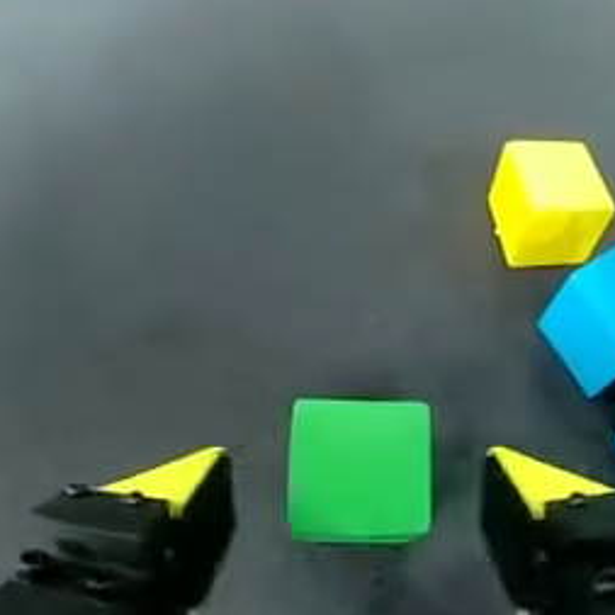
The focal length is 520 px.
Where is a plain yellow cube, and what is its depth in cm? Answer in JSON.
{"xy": [553, 198], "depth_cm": 14.5}
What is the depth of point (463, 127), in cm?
20.2
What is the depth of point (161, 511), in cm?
7.4
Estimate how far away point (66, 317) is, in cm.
14.4
